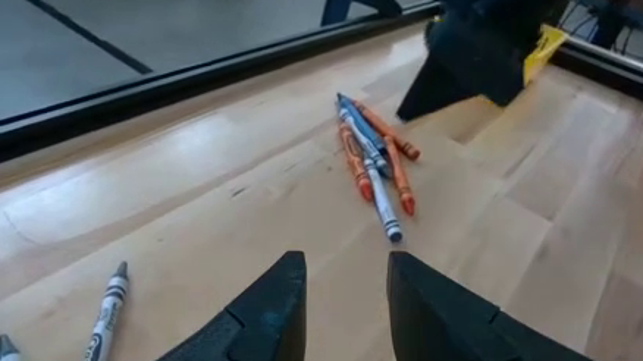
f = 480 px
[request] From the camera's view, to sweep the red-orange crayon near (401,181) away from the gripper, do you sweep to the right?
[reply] yes
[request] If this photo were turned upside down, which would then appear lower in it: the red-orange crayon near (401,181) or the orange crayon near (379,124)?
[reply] the orange crayon
